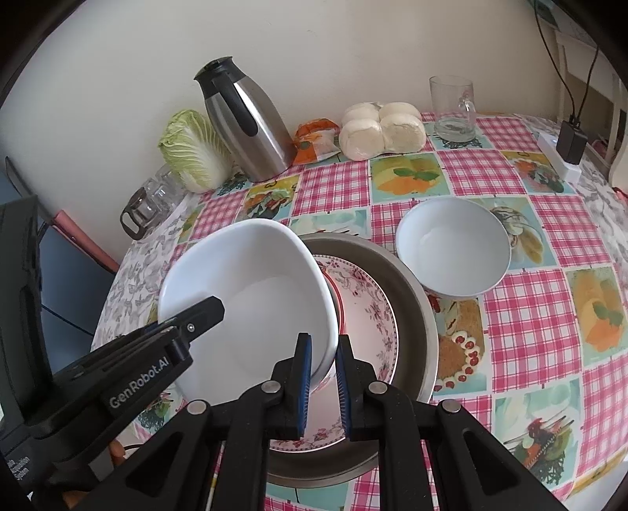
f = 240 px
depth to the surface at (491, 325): 192 mm.
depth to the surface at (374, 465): 122 mm.
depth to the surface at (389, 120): 315 mm.
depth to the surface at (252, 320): 162 mm.
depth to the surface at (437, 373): 192 mm.
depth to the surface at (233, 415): 61 mm.
